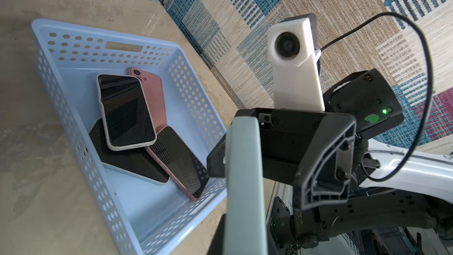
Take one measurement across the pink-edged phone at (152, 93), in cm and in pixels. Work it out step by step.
Actual span ≈ 12.5 cm
Endpoints: (141, 69), (166, 122)
Span in pixels = √((166 - 141)² + (122 - 69)²) = 59 px
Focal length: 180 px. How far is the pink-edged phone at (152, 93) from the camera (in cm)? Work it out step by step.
Distance from the camera = focal length · actual span / span in pixels = 180 · 12.5 / 59 = 38.1 cm
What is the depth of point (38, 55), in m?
0.290
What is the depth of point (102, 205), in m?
0.245
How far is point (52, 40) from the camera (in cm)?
24.5
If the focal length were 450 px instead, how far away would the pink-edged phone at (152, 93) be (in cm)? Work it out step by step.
Distance from the camera = focal length · actual span / span in pixels = 450 · 12.5 / 59 = 95.3 cm
